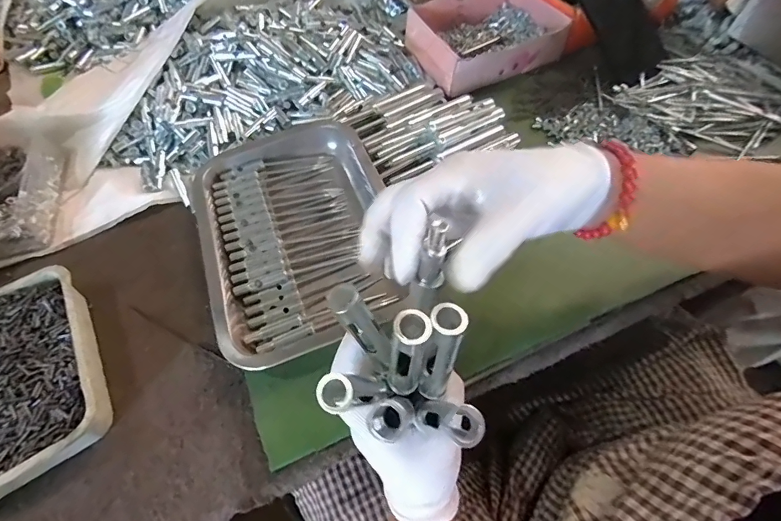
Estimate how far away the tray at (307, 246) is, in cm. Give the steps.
Edges: (274, 133), (315, 350)
True span ≈ 22.4 cm
Apparent span = sqrt((315 - 274)^2 + (350 - 133)^2) = 221 px
Focal length ≈ 420 px
Distance from the camera = focal length * true span / apparent span = 420 * 22.4 / 221 = 42.6 cm
